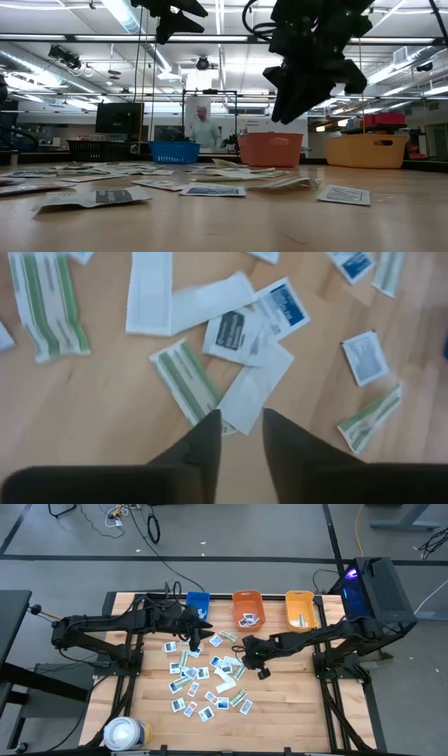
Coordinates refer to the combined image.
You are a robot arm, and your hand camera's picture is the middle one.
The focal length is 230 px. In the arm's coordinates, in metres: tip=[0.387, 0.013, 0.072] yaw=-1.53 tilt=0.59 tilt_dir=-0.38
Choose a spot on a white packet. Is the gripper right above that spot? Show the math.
White packet: at (256, 385)
Going straight down, the gripper lands at: (209, 417)
Offset right in the picture ≈ 0.039 m
Offset up in the picture ≈ 0.027 m
Picture right, in the arm's axes = (cos(yaw), sin(yaw)) = (cos(-1.53), sin(-1.53)) = (0.041, -0.999)
Picture up, in the arm's axes = (-sin(yaw), cos(yaw)) = (0.999, 0.041)
Move = offset right × picture right + offset up × picture up = 0.039 × (0.041, -0.999) + 0.027 × (0.999, 0.041) = (0.029, -0.038) m
Target = tip + move = (0.387, 0.013) + (0.029, -0.038) = (0.416, -0.025) m
Distance to move = √(0.029² + (-0.038)²) = 0.048 m
Lined up (within 0.02 m)? 0.048 ≥ 0.02, so no
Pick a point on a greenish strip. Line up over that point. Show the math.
Greenish strip: at (189, 381)
Going straight down, the gripper lands at: (209, 417)
Offset right in the picture ≈ -0.018 m
Offset up in the picture ≈ 0.029 m
Picture right, in the arm's axes = (cos(yaw), sin(yaw)) = (cos(-1.53), sin(-1.53)) = (0.041, -0.999)
Picture up, in the arm's axes = (-sin(yaw), cos(yaw)) = (0.999, 0.041)
Move = offset right × picture right + offset up × picture up = -0.018 × (0.041, -0.999) + 0.029 × (0.999, 0.041) = (0.028, 0.019) m
Target = tip + move = (0.387, 0.013) + (0.028, 0.019) = (0.415, 0.032) m
Distance to move = √(0.028² + 0.019²) = 0.034 m
Lined up before moving (within 0.02 m)? 0.034 ≥ 0.02, so no
